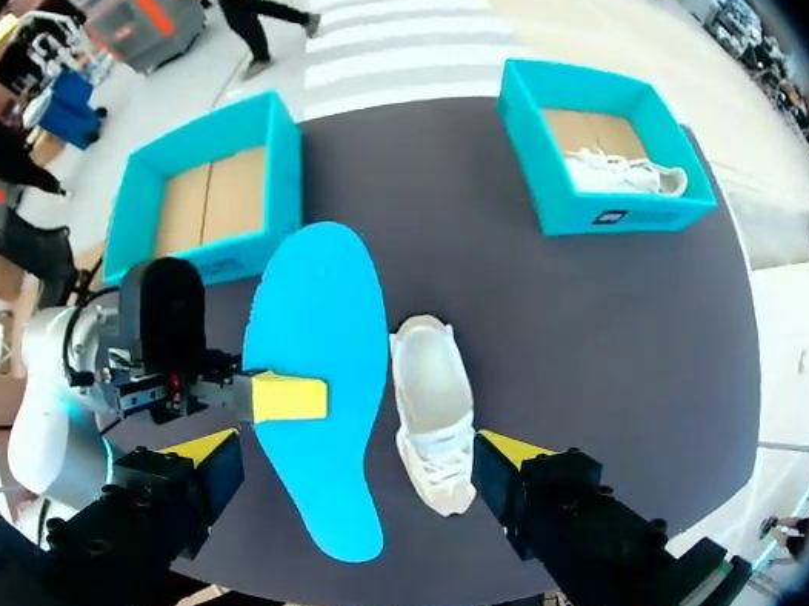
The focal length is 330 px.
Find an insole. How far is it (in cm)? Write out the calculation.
Location: (314, 356)
Opposite edges: (253, 390), (384, 394)
Size in the image = √((384 − 253)² + (394 − 390)²) = 131 px
Real size ≈ 7.0 cm
Depth = focal length × real size / size in the image = 330 × 7.0 / 131 = 17.6 cm
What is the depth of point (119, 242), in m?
0.500
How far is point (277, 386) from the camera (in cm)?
16.5
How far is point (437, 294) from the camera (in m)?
0.485
